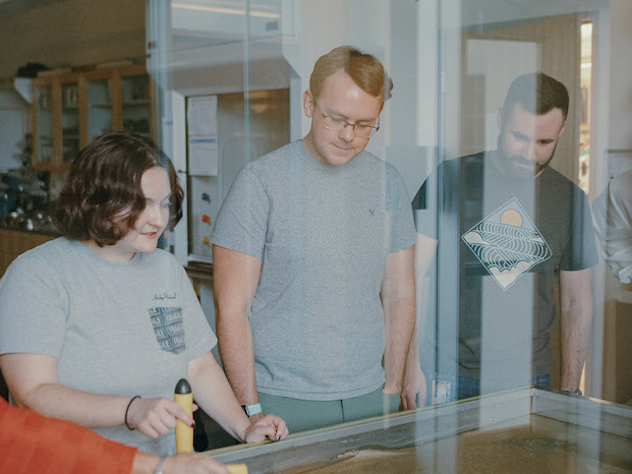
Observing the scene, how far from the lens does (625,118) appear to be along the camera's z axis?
10.5ft

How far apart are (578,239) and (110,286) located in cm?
139

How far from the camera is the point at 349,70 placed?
208 cm

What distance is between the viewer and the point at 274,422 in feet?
5.08

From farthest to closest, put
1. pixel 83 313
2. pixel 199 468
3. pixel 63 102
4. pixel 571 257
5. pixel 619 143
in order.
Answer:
pixel 63 102 → pixel 619 143 → pixel 571 257 → pixel 83 313 → pixel 199 468

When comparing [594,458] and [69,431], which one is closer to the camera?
[69,431]

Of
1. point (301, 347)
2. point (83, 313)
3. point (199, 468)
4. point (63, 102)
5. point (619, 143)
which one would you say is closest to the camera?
point (199, 468)

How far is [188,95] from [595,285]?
234cm

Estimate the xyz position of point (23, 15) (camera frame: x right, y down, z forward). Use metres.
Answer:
(-1.64, -1.25, 5.14)

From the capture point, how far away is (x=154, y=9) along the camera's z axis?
4.73 meters

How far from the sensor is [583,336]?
2.40 meters

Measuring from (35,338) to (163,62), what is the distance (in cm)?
332

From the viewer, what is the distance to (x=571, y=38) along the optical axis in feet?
11.0

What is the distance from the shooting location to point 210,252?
4.10 metres

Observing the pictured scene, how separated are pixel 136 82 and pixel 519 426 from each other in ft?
11.3

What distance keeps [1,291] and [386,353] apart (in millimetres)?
1032

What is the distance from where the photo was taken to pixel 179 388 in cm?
122

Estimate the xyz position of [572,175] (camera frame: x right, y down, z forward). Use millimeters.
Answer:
(800, -192, 2801)

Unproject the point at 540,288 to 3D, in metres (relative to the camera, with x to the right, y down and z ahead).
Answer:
(0.61, 0.14, 2.42)

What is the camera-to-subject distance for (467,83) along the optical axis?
331 centimetres

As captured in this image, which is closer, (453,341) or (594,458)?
(594,458)

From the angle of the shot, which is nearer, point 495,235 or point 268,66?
point 495,235

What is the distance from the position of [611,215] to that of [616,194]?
8 centimetres
